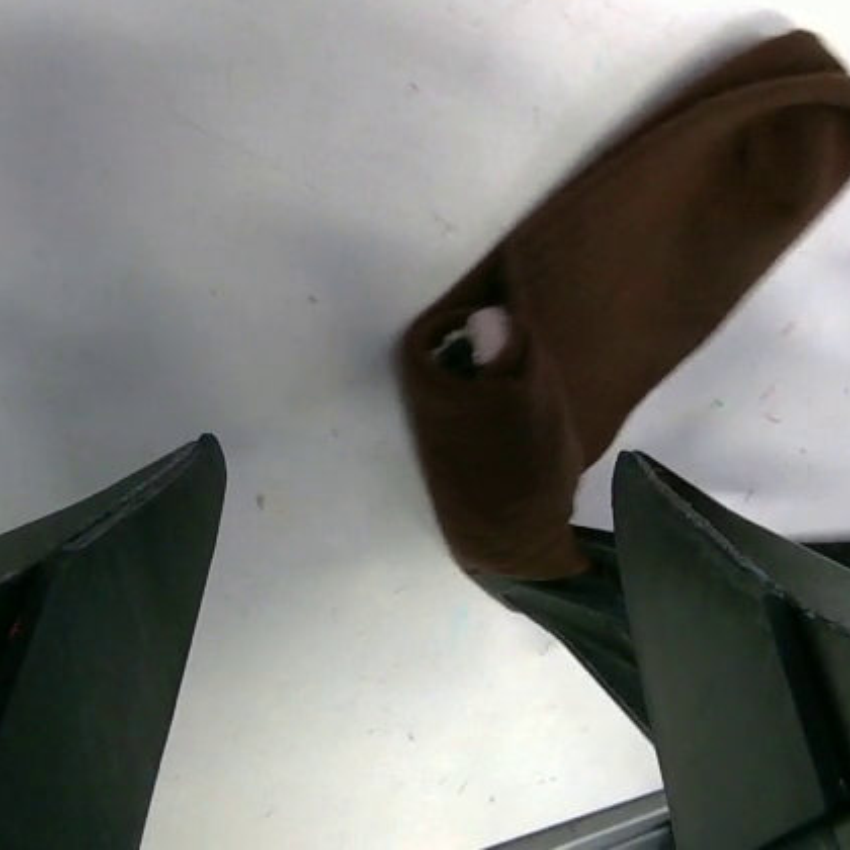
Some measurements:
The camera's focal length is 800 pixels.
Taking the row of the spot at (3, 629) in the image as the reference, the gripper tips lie above it.
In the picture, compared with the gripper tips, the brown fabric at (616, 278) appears higher.
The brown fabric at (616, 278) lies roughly 9.4 cm from the fingertips.
